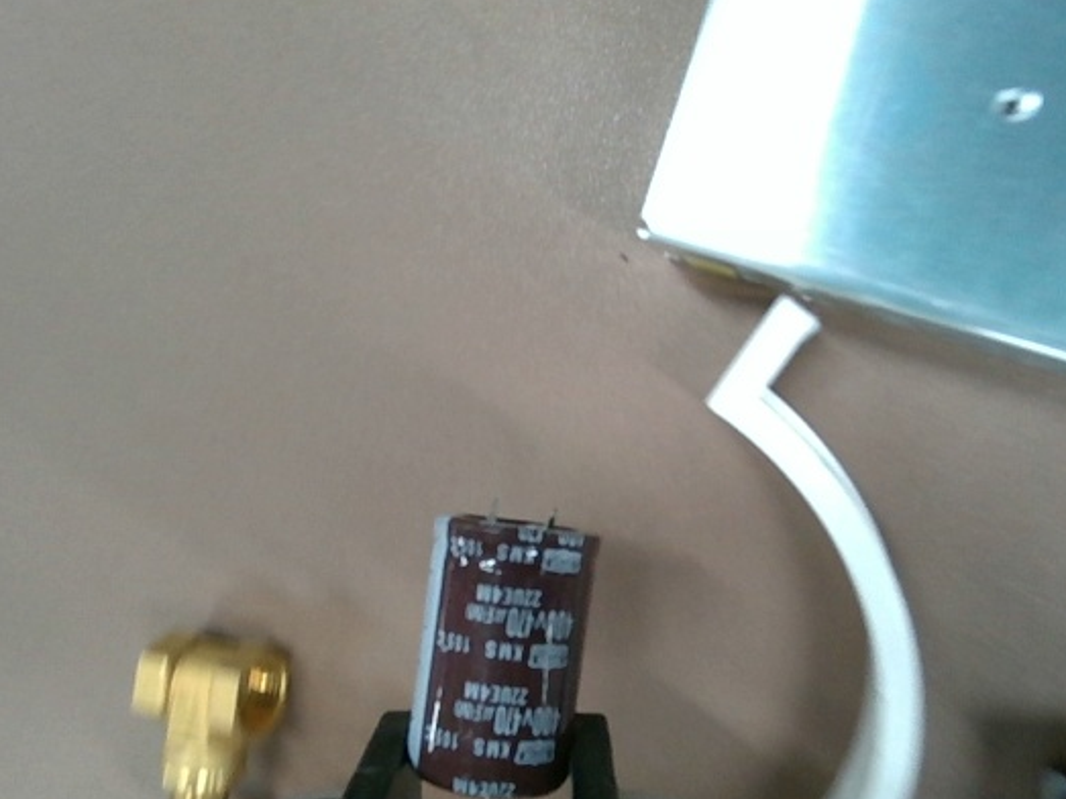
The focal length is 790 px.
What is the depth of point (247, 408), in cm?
21.6
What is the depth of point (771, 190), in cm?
13.7
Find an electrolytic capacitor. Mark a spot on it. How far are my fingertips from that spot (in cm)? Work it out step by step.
Where the fingertips would meet: pixel (490, 786), depth ≈ 16.4 cm
Electrolytic capacitor: pixel (508, 579), depth ≈ 13.4 cm
Forward = object depth - fingertip depth = 13.4 - 16.4 = -3.0 cm
Right of the fingertips ≈ 0.5 cm
Down from the fingertips ≈ -4.7 cm
Total distance = √(forward² + right² + down²) = √((-3.0)² + 0.5² + (-4.7)²) = 5.6 cm
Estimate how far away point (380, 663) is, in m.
0.22
